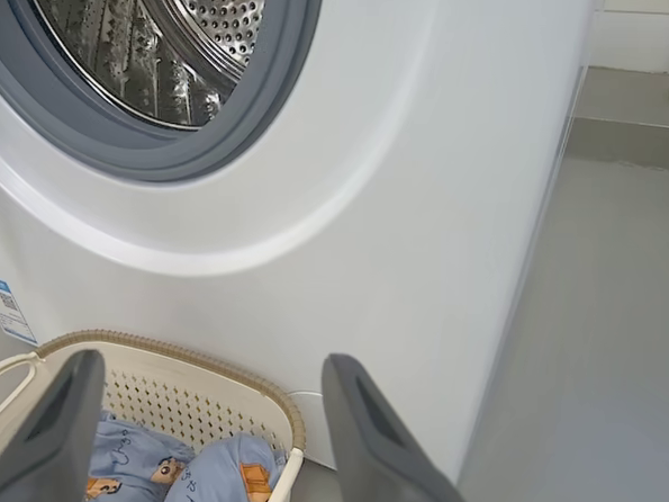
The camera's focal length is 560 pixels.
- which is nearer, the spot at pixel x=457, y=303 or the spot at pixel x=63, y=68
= spot at pixel x=457, y=303
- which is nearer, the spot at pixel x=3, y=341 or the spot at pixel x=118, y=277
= spot at pixel x=118, y=277
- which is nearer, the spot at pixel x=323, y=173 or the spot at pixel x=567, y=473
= spot at pixel x=323, y=173
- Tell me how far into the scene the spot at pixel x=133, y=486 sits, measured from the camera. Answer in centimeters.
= 43.9
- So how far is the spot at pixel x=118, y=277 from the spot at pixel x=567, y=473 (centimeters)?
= 44.3
